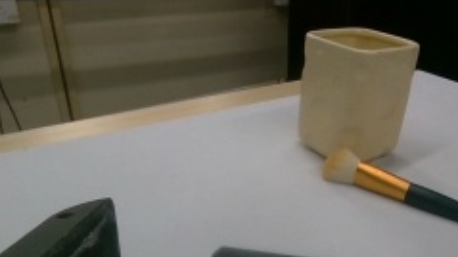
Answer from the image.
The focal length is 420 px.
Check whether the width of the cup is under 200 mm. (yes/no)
yes
